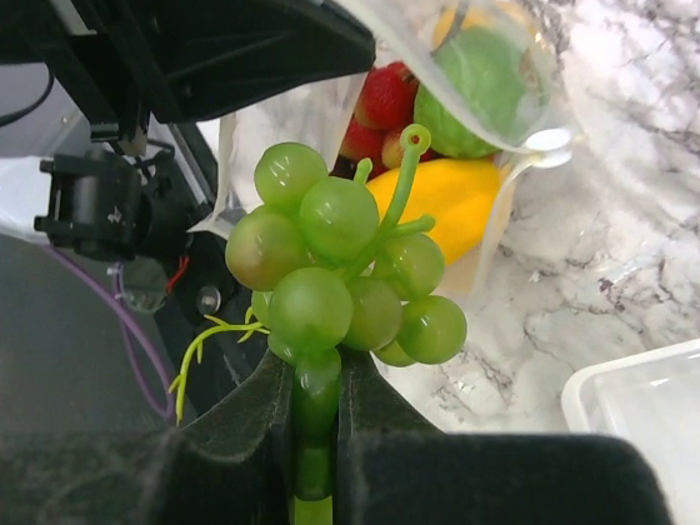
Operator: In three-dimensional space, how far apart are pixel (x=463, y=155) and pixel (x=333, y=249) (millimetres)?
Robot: About 190 millimetres.
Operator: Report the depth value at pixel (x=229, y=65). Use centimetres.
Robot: Looks like 18.4 centimetres.
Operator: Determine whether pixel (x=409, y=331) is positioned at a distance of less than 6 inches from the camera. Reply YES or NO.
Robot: YES
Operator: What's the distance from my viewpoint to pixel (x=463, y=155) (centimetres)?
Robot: Somewhere near 28.7 centimetres.
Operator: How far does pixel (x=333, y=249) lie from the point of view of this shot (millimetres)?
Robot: The camera is 120 millimetres from pixel (x=333, y=249).
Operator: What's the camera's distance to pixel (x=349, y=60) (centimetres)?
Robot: Estimated at 19.0 centimetres.
